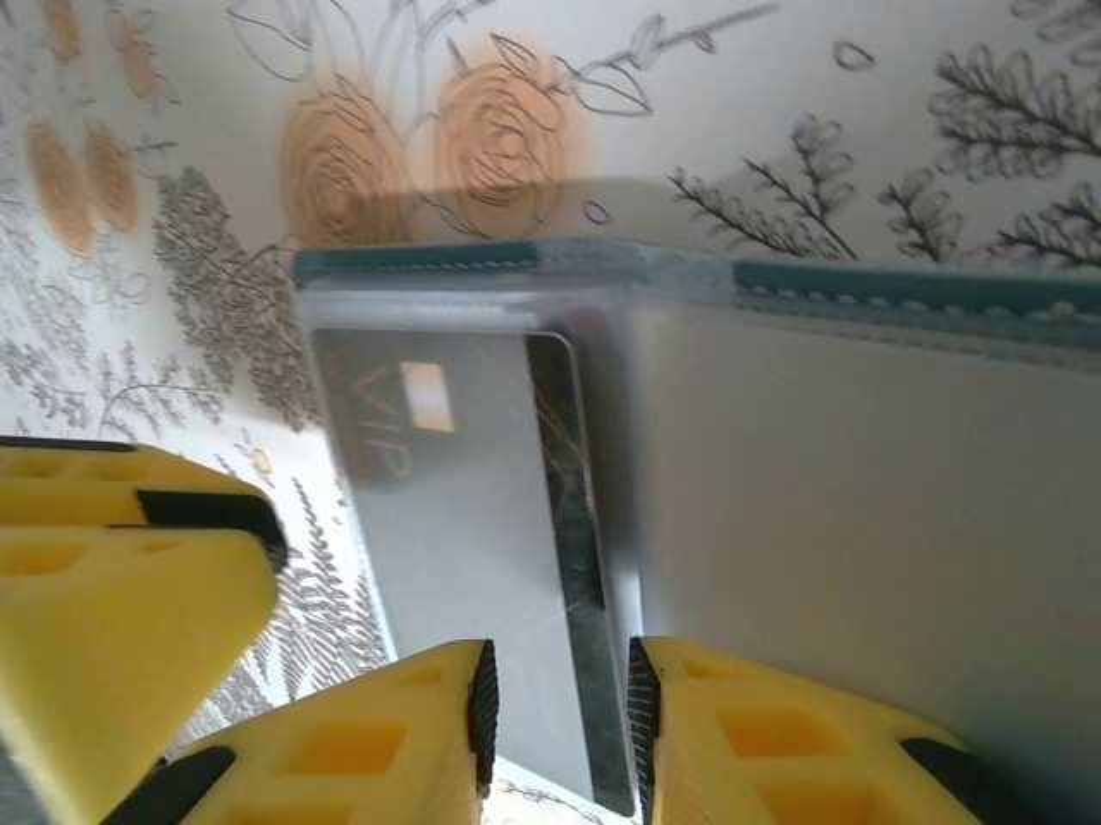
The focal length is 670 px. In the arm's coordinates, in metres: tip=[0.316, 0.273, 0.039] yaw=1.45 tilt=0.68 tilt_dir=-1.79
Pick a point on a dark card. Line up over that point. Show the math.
Dark card: pixel (455, 549)
Spot straight below the gripper: (602, 632)
Offset right in the image ≈ -0.031 m
Offset up in the image ≈ 0.002 m
Image right, in the arm's axes = (cos(yaw), sin(yaw)) = (cos(1.45), sin(1.45)) = (0.121, 0.993)
Image up, in the arm's axes = (-sin(yaw), cos(yaw)) = (-0.993, 0.121)
Move = offset right × image right + offset up × image up = -0.031 × (0.121, 0.993) + 0.002 × (-0.993, 0.121) = (-0.006, -0.031) m
New position = tip + move = (0.316, 0.273) + (-0.006, -0.031) = (0.310, 0.242) m
Length of the move = √((-0.006)² + (-0.031)²) = 0.032 m
Lined up already (within 0.02 m)? 0.032 ≥ 0.02, so no
